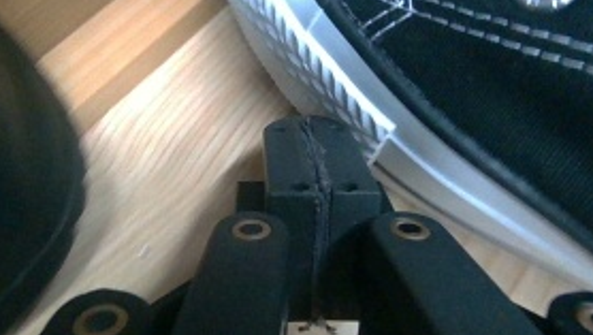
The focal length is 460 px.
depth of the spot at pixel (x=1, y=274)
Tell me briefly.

Approximately 8.4 centimetres.

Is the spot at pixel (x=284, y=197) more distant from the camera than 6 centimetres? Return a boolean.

True

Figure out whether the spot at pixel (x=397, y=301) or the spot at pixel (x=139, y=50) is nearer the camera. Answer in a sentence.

The spot at pixel (x=397, y=301) is in front.

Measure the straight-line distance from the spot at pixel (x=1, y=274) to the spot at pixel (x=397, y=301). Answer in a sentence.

I'd say 7.2 centimetres.

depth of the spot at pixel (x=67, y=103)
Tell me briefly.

12.0 centimetres or so.

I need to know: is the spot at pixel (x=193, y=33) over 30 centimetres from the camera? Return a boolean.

False

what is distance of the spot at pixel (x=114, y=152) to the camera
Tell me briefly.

Approximately 11.9 centimetres.

